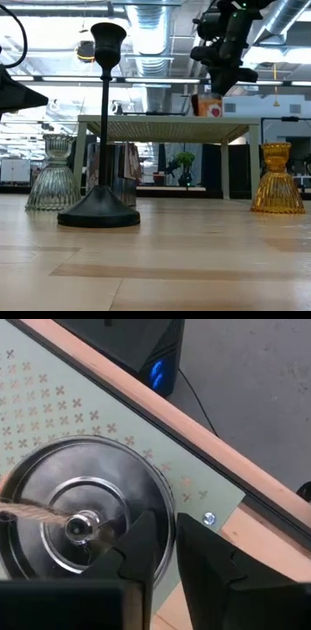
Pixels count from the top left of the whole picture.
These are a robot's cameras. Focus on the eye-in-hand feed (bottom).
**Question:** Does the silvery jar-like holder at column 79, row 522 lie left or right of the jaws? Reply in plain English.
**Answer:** To center on the silvery jar-like holder at column 79, row 522, the arm must translate left.

